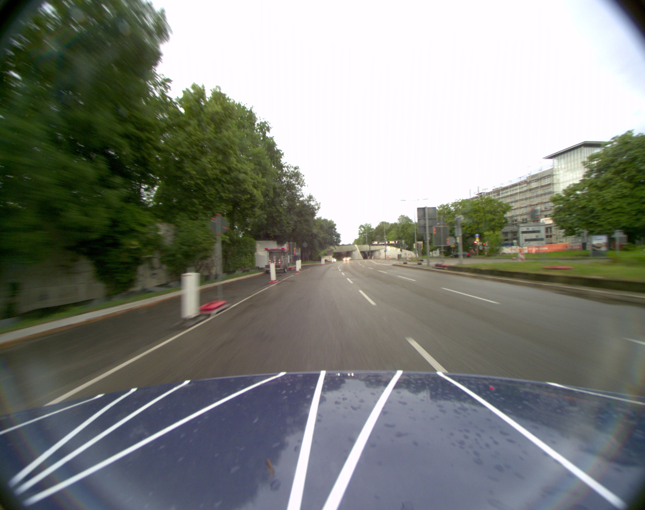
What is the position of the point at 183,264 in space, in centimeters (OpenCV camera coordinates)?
(-791, 40, 1278)

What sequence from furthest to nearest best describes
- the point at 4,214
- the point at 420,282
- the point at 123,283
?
the point at 420,282 > the point at 123,283 > the point at 4,214

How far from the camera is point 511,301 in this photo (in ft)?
25.8

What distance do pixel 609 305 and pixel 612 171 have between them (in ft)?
135

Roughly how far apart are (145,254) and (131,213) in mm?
2131

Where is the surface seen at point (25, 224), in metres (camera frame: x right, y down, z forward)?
(-9.23, -1.02, 7.01)

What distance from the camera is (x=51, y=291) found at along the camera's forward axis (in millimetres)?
9440

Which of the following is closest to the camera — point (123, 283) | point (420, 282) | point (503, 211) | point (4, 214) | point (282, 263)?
point (4, 214)

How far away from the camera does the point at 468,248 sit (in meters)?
55.4

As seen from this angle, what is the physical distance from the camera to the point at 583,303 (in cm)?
741

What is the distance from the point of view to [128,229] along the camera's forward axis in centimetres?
1048

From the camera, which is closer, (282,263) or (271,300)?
(271,300)

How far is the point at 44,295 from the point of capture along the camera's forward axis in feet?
30.2

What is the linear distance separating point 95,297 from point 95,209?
4.22 meters

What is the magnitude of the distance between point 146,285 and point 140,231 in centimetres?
288

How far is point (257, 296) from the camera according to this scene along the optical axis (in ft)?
32.5

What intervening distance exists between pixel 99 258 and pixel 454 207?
228 feet

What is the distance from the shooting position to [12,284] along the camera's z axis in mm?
8261

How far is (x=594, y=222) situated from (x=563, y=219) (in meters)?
3.08

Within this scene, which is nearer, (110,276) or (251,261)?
(110,276)

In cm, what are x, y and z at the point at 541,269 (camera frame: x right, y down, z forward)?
(1188, 67, 1239)

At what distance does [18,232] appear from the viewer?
23.1 ft

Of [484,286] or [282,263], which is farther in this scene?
[282,263]
